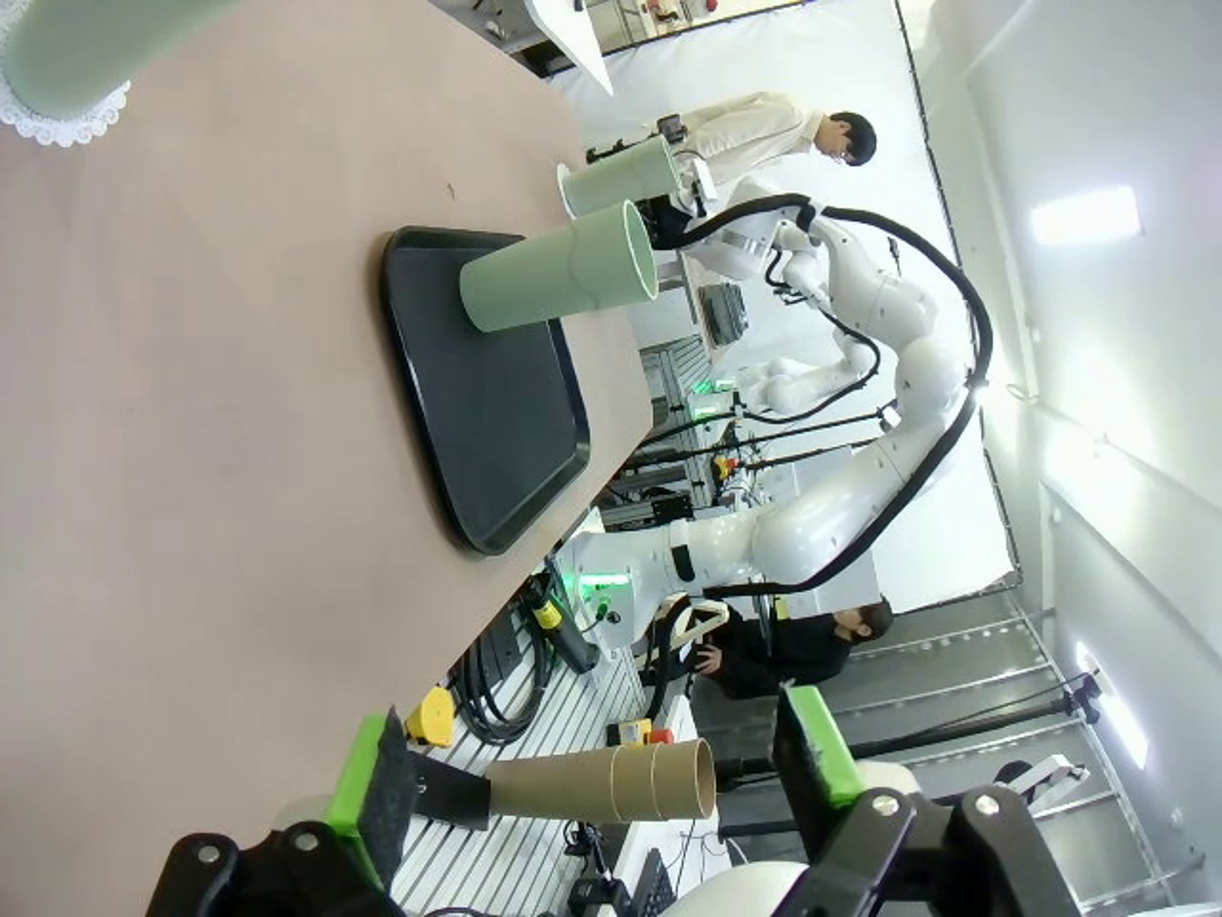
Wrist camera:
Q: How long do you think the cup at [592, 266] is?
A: approx. 16.3 centimeters
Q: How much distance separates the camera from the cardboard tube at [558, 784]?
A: approx. 66.7 centimeters
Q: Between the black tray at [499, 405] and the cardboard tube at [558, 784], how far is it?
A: approx. 38.7 centimeters
